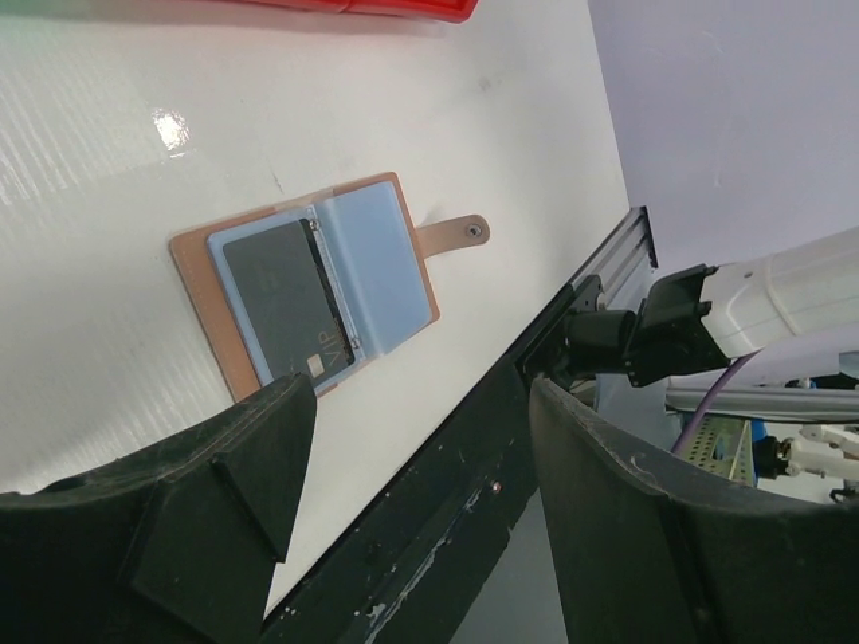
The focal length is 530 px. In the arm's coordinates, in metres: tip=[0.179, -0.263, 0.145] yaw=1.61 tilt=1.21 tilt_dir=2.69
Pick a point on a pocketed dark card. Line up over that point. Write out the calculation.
Pocketed dark card: at (282, 301)
Spot straight below the gripper: (190, 377)
Gap right in the image ≈ 0.043 m
Gap up in the image ≈ 0.038 m
Image right, in the arm's axes = (cos(yaw), sin(yaw)) = (cos(1.61), sin(1.61)) = (-0.039, 0.999)
Image up, in the arm's axes = (-sin(yaw), cos(yaw)) = (-0.999, -0.039)
Move = gap right * image right + gap up * image up = 0.043 * (-0.039, 0.999) + 0.038 * (-0.999, -0.039) = (-0.040, 0.041) m
Goal = tip + move = (0.179, -0.263) + (-0.040, 0.041) = (0.139, -0.222) m
Distance to move = sqrt((-0.040)^2 + 0.041^2) = 0.057 m
Lined up already (within 0.02 m)? 0.057 >= 0.02, so no
